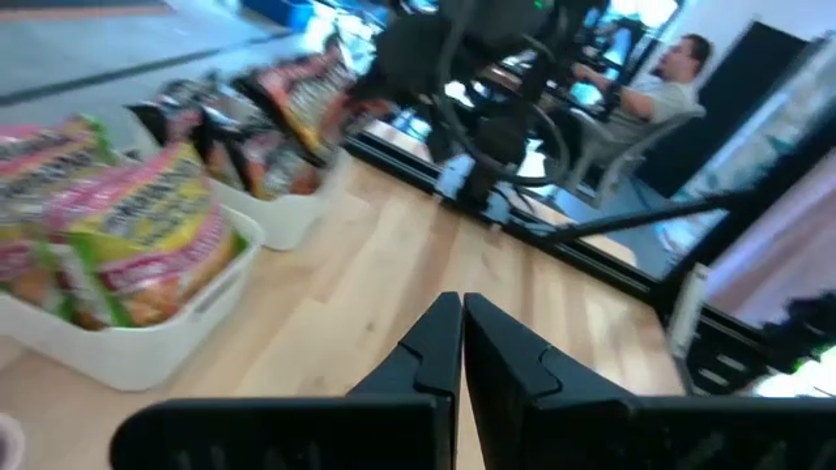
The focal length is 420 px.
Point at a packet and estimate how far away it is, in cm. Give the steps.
Location: (144, 242)
Edges: (67, 277), (219, 207)
Apparent span = sqrt((219 - 67)**2 + (277 - 207)**2) = 167 px
Physical span ~ 10.5 cm
Distance from the camera = focal length * physical span / apparent span = 420 * 10.5 / 167 = 26.4 cm
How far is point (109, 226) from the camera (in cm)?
23.6
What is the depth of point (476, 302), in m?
0.099
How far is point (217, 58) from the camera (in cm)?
268.8
